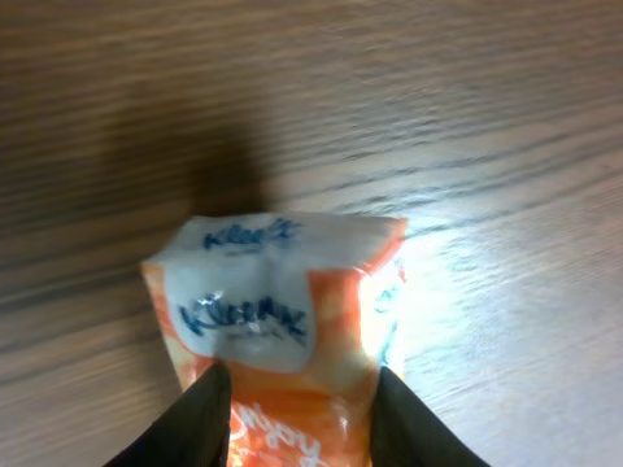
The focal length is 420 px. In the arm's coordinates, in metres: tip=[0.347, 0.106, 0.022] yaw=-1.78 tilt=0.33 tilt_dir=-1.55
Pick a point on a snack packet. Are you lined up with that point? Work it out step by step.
Snack packet: at (277, 284)
Spot straight below the gripper: (296, 386)
Error right in the picture ≈ -0.005 m
Error up in the picture ≈ 0.030 m
Picture right, in the arm's axes = (cos(yaw), sin(yaw)) = (cos(-1.78), sin(-1.78)) = (-0.208, -0.978)
Picture up, in the arm's axes = (-sin(yaw), cos(yaw)) = (0.978, -0.208)
Move = error right * picture right + error up * picture up = -0.005 * (-0.208, -0.978) + 0.030 * (0.978, -0.208) = (0.030, -0.001) m
New position = tip + move = (0.347, 0.106) + (0.030, -0.001) = (0.377, 0.105) m
Length of the move = sqrt(0.030^2 + (-0.001)^2) = 0.030 m
Lined up (within 0.02 m)? 0.030 >= 0.02, so no
